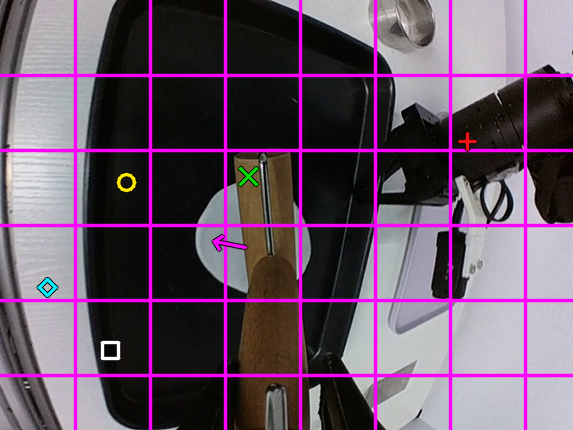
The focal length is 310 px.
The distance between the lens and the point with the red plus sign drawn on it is 18 centimeters.
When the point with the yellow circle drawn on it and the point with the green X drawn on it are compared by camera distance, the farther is the point with the yellow circle drawn on it.
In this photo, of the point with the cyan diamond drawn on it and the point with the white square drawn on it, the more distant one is the point with the white square drawn on it.
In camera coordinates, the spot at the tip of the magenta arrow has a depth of 22 centimeters.
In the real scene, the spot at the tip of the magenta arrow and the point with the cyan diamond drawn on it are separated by 13 centimeters, point to point.
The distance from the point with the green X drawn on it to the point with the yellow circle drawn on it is 9 centimeters.
